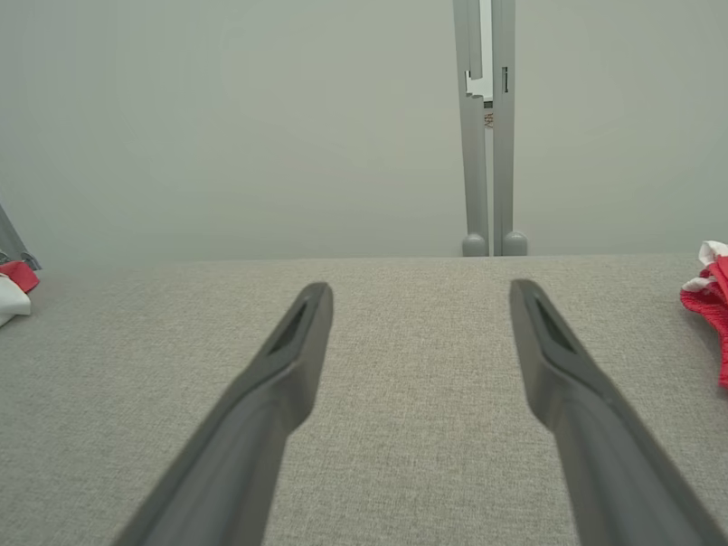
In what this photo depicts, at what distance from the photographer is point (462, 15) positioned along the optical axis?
58.6 centimetres

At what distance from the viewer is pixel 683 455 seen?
217 millimetres

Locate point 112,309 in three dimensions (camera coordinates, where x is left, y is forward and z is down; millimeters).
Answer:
(243, 453, 35)

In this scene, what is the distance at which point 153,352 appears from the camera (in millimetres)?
372

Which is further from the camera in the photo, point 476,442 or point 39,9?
point 39,9

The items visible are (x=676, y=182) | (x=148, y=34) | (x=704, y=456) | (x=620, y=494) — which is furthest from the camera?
(x=148, y=34)

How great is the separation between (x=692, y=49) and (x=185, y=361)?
2.268 feet

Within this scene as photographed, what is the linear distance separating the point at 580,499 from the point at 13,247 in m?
1.250

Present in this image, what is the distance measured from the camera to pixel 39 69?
0.789 meters

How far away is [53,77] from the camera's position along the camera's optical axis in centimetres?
79.1

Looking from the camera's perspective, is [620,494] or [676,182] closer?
[620,494]

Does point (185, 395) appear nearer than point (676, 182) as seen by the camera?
Yes

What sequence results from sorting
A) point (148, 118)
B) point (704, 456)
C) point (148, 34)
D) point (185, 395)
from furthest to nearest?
point (148, 118) → point (148, 34) → point (185, 395) → point (704, 456)

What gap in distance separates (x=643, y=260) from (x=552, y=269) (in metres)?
0.086

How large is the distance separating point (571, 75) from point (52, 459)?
2.257 feet

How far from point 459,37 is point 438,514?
59.6cm

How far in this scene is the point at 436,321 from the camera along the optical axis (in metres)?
0.347

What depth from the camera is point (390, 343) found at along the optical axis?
331mm

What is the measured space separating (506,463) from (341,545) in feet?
0.301

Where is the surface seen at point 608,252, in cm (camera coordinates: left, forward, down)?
(-40.0, 70.3, -3.3)

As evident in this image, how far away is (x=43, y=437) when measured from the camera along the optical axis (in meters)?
0.311

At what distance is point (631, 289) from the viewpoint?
0.347 metres

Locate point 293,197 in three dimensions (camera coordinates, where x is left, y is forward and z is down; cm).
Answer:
(12.4, 79.7, -13.3)
